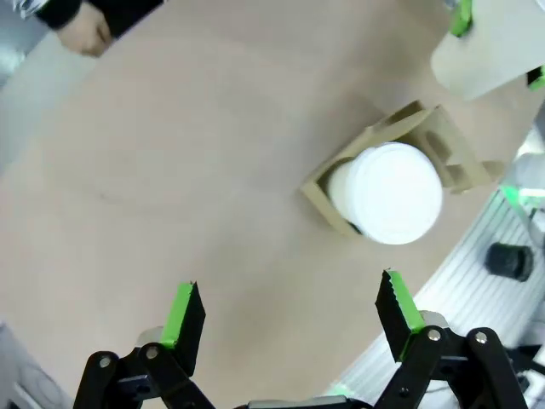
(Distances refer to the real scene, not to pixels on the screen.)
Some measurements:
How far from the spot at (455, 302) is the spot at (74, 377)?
78.1 centimetres
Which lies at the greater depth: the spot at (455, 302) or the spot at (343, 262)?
the spot at (455, 302)
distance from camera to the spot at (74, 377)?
38.9 centimetres
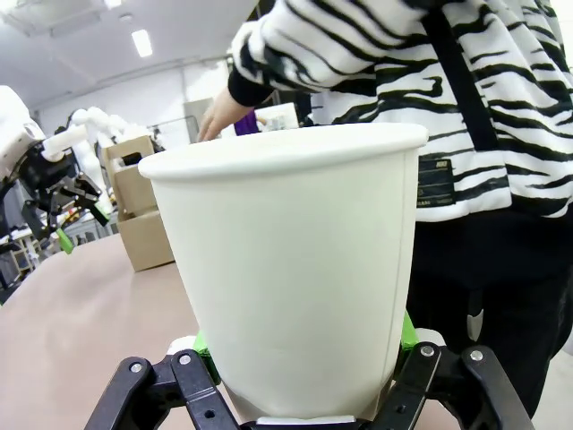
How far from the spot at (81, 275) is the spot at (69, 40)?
375.0 centimetres
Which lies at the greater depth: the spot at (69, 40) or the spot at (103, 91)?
the spot at (103, 91)
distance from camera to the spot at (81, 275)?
56.1 centimetres
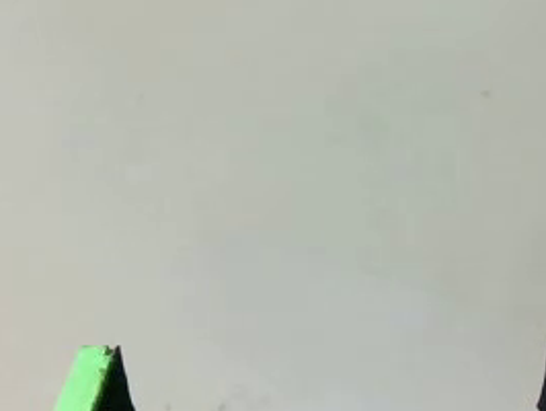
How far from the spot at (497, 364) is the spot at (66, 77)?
30.7 centimetres
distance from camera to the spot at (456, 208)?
35.1 centimetres
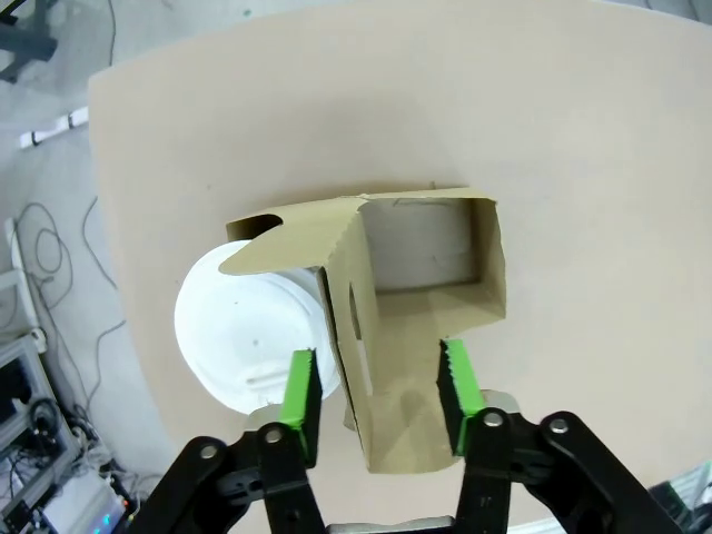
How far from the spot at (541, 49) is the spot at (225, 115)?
28.8 centimetres
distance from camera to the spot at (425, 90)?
31.2 centimetres
